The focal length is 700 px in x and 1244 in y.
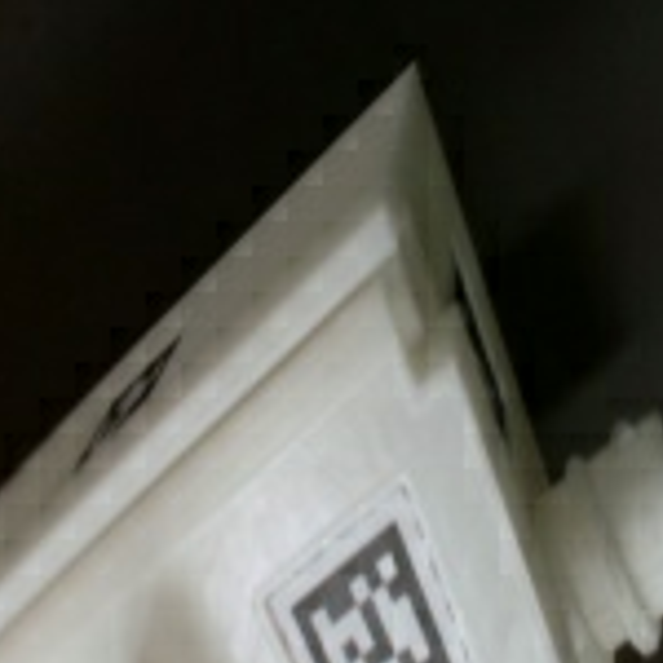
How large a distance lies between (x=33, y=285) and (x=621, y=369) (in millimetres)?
139

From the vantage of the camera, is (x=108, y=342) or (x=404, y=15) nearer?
(x=404, y=15)

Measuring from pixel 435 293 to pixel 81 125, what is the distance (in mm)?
94

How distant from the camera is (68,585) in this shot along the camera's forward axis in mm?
120

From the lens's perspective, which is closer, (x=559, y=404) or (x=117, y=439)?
(x=117, y=439)

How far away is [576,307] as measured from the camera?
152 mm

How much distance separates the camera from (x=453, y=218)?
0.143m

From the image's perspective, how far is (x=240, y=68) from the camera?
0.155 meters

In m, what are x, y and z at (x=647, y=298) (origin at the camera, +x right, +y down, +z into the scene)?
(0.070, -0.004, 0.149)

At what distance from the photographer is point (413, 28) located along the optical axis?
146 mm

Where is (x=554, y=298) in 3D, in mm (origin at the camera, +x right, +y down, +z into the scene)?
(50, -4, 152)

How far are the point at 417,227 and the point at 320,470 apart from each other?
26 mm

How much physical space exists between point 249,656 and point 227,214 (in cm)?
6.5

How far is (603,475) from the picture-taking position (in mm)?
125

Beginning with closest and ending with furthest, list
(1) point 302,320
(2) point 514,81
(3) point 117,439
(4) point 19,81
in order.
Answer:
1. (1) point 302,320
2. (3) point 117,439
3. (2) point 514,81
4. (4) point 19,81

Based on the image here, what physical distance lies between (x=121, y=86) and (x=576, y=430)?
0.366ft

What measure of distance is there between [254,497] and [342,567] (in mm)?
15

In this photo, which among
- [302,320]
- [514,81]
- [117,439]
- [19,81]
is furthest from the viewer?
[19,81]

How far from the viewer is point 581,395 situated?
0.156m

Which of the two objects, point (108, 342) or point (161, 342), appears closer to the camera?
point (161, 342)

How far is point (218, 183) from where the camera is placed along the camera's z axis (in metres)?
0.161

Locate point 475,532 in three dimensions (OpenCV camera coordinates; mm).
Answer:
(22, 17, 104)

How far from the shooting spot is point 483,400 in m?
0.105
